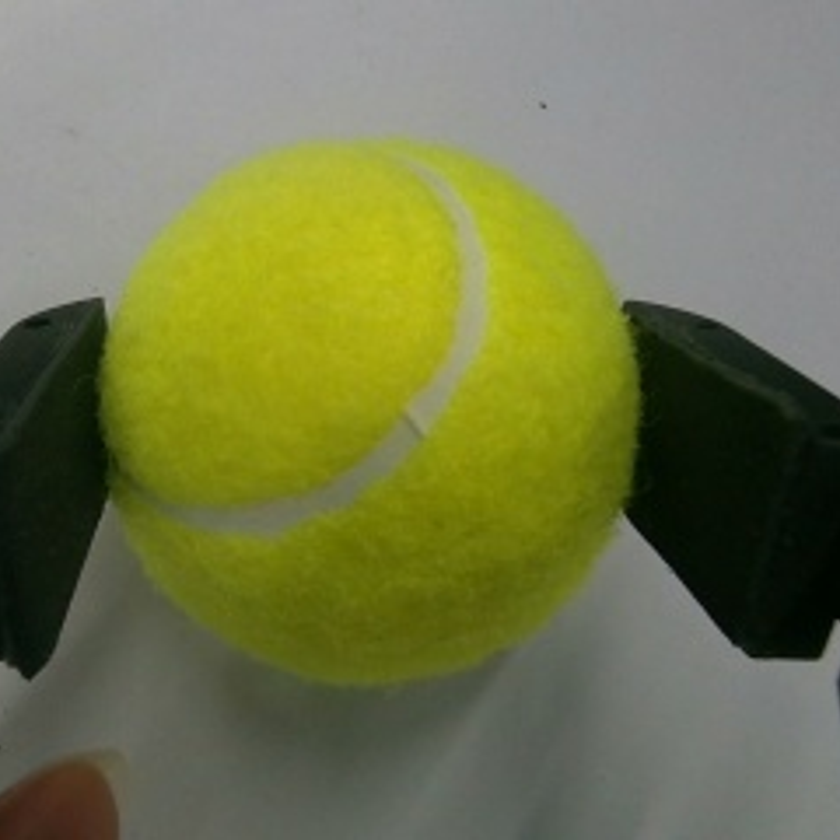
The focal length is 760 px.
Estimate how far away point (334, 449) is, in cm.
6.3
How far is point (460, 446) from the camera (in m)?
0.062
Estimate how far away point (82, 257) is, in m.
0.138
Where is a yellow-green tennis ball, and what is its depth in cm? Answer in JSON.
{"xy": [369, 397], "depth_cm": 6.2}
